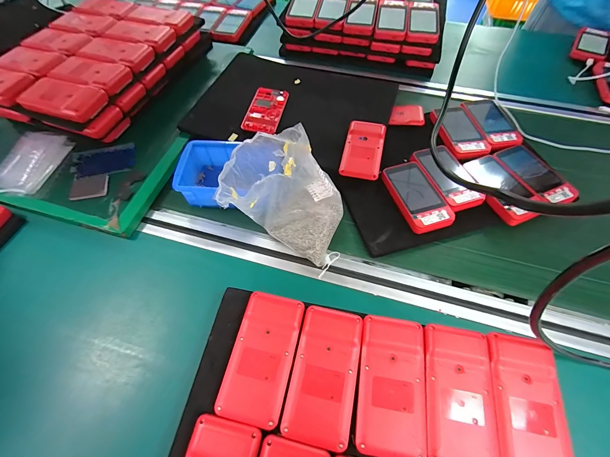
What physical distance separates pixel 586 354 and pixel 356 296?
0.291 metres

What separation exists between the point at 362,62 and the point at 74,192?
0.631 m

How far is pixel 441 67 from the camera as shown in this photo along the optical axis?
24.31 inches

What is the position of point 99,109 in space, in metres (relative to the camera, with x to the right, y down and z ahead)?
(-0.315, -0.183, 0.438)

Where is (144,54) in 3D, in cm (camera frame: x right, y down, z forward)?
(-27.9, -30.4, 49.7)

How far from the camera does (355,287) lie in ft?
1.249

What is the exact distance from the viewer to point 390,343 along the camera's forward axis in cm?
29.1

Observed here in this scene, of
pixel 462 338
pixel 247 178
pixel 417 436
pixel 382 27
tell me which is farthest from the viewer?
pixel 382 27

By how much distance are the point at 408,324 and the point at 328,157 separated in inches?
11.27

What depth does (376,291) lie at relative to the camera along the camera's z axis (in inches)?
14.84

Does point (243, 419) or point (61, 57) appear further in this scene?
point (61, 57)

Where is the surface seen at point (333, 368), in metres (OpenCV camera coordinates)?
(0.028, 0.137, 0.279)

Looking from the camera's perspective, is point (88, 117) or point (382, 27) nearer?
point (88, 117)

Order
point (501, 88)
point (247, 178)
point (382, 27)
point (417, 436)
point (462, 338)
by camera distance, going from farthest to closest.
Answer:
point (501, 88) → point (382, 27) → point (247, 178) → point (462, 338) → point (417, 436)

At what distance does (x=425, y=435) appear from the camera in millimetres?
257

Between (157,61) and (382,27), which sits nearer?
(157,61)

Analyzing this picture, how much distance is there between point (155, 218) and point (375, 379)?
382 millimetres

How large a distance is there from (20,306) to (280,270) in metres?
0.399

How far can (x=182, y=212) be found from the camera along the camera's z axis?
464 millimetres

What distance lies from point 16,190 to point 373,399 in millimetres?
582

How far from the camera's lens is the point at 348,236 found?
42.3 centimetres

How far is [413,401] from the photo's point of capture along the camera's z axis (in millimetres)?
267

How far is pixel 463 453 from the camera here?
252mm
